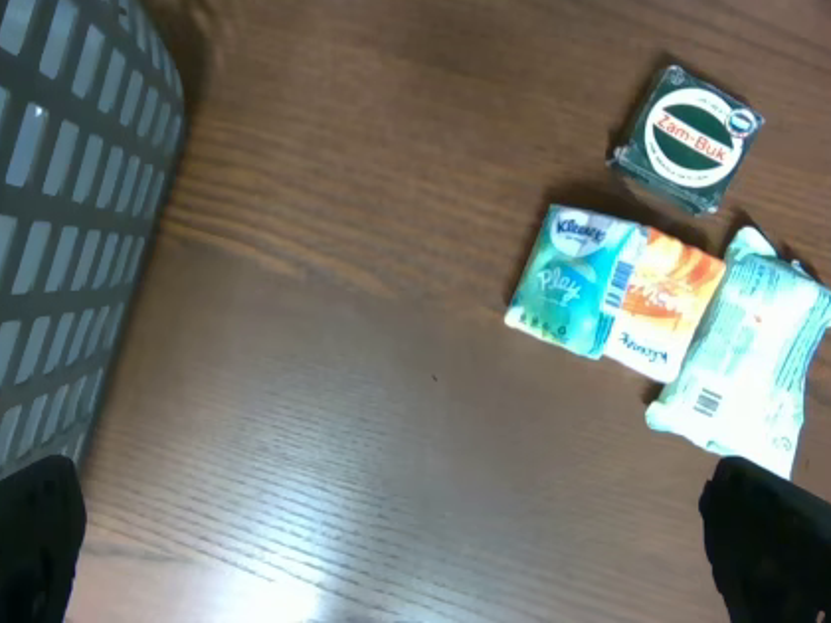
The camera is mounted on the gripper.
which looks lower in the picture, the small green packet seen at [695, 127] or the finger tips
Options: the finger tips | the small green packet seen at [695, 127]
the finger tips

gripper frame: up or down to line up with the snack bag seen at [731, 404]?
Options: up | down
down

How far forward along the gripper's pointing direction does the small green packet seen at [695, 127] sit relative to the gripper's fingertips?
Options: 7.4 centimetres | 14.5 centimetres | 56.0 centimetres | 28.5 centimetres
28.5 centimetres

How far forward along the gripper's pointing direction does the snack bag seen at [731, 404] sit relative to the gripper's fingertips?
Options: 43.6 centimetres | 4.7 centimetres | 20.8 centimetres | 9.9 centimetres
20.8 centimetres

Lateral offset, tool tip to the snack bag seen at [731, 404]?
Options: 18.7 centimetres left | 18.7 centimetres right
18.7 centimetres right

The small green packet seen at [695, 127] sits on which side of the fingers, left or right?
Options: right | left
right

